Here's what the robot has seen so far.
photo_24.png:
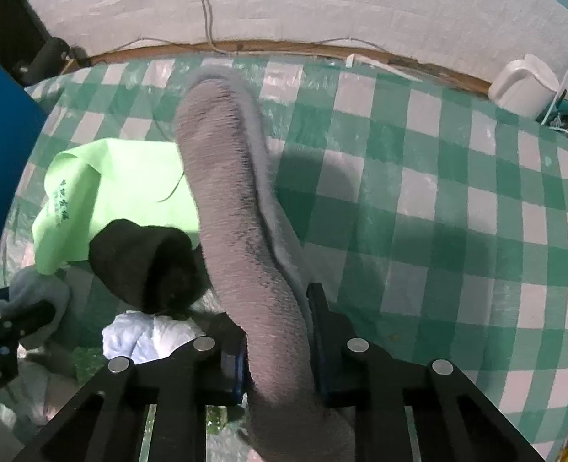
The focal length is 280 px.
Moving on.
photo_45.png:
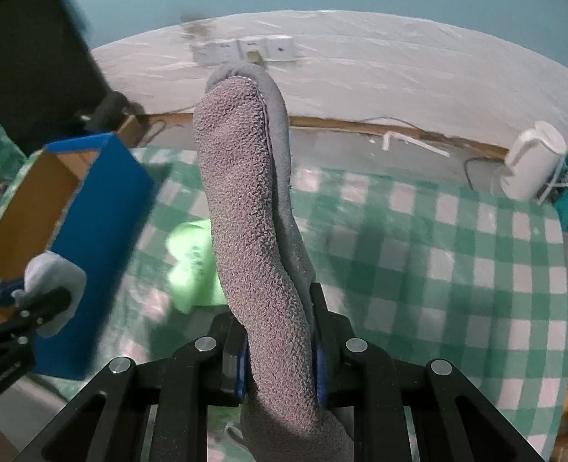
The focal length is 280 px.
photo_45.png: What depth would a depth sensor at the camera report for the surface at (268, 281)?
8.3 cm.

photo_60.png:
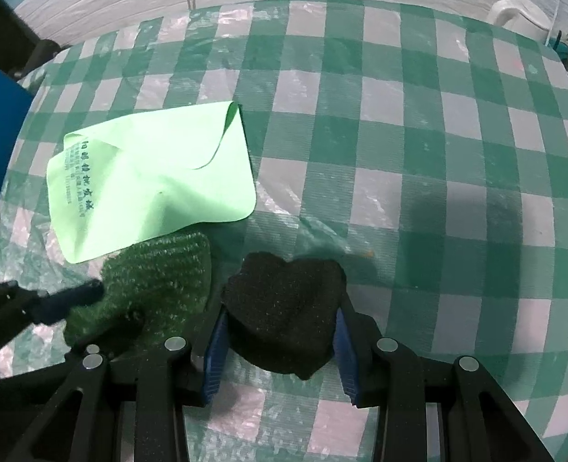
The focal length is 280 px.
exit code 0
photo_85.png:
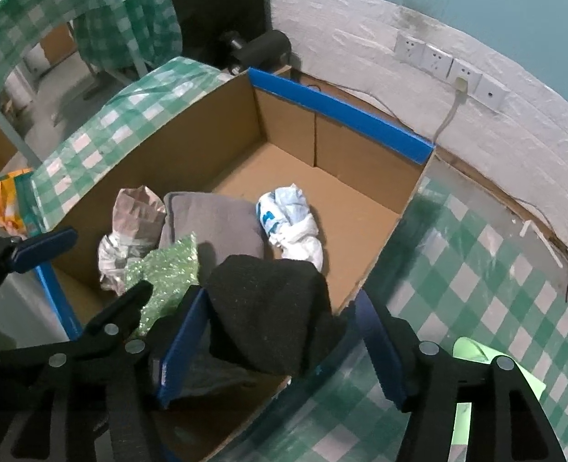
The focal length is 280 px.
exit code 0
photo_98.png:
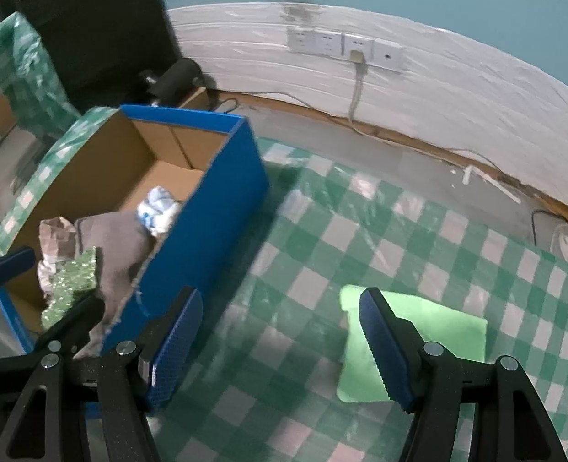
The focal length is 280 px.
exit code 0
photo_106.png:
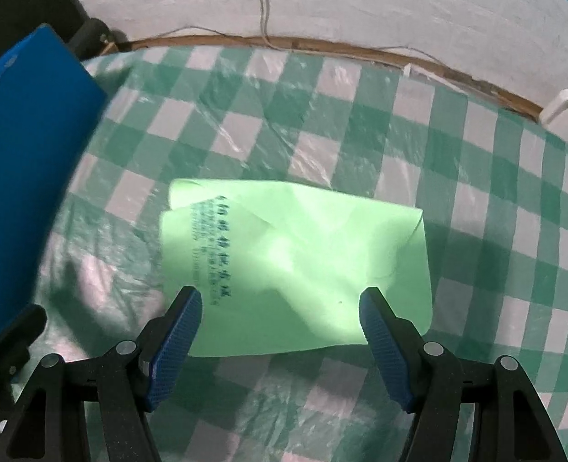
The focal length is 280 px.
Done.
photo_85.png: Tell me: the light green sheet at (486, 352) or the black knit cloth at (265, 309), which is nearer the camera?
The black knit cloth.

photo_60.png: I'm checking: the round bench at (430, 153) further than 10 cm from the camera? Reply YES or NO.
YES.

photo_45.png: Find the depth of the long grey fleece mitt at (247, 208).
8.4 cm.

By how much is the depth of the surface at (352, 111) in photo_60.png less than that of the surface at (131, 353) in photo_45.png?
9.6 cm.

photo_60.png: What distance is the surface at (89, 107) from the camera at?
20.1 cm.

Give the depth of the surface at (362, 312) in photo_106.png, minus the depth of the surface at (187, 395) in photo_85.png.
-4.8 cm.

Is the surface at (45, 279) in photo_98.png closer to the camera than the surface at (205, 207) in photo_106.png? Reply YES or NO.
NO.

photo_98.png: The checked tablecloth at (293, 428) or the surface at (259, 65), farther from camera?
The surface at (259, 65).

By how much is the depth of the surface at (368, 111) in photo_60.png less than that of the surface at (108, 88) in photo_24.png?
4.8 cm.

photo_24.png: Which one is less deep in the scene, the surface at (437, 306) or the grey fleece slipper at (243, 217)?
The grey fleece slipper at (243, 217).

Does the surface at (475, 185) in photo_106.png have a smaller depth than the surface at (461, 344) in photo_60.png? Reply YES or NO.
NO.

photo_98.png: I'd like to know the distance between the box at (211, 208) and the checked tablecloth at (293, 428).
21.9 cm.

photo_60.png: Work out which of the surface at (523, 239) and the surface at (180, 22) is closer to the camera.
The surface at (523, 239).

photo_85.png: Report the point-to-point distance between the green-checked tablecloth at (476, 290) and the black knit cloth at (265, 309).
26.5 cm.

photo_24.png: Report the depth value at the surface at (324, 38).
65.6 cm.

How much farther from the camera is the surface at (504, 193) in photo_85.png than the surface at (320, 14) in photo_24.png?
12.0 cm.

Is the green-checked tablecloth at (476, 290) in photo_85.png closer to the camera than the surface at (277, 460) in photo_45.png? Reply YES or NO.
NO.

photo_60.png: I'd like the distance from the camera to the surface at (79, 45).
21.0 cm.

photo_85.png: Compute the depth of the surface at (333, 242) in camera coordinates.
29.7 cm.

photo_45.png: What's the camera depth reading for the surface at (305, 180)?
34.5 cm.

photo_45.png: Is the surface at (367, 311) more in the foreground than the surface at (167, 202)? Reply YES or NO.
YES.

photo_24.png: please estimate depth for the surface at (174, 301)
16.1 cm.

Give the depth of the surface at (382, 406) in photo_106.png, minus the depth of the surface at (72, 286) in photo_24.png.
-3.4 cm.

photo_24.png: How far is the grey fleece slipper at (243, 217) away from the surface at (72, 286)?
19.0 cm.

